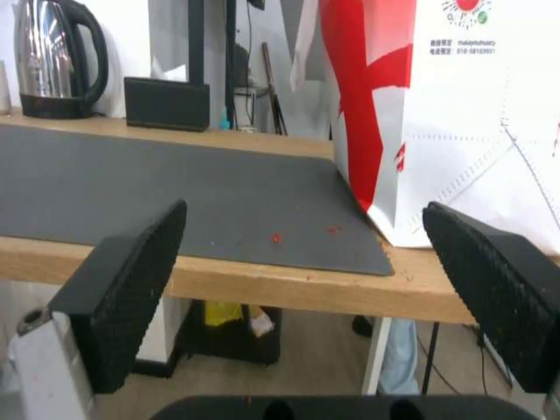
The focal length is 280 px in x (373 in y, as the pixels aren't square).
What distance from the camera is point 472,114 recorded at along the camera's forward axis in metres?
0.27

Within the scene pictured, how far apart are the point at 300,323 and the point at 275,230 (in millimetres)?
1254

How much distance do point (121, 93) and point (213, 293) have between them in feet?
2.66

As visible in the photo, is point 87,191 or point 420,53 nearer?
point 420,53

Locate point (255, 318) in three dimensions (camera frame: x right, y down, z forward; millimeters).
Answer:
(-122, 393, 1332)

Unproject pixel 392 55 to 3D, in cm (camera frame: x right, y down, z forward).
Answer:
(11.2, -11.4, 27.7)

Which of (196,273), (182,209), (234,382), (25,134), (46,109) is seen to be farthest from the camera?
(234,382)

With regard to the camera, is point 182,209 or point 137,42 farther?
point 137,42

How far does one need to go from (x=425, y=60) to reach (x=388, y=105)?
0.04 metres

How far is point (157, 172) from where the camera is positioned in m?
0.44

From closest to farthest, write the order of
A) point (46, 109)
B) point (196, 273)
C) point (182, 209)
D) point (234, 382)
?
point (182, 209) < point (196, 273) < point (46, 109) < point (234, 382)

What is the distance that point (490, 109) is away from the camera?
10.33 inches

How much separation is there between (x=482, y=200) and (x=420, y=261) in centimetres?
7.9

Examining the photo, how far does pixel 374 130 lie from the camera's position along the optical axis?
30.3 cm

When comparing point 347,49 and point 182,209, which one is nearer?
point 182,209

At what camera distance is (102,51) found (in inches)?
29.55

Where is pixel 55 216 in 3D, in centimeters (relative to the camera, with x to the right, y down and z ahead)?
(-23.5, 0.6, 28.7)

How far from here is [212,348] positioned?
1.22 meters

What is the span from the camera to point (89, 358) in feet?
0.21

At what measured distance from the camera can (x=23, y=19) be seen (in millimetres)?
667

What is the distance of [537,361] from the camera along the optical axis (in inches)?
2.77

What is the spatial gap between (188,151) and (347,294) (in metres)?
0.44

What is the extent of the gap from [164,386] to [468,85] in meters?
1.19
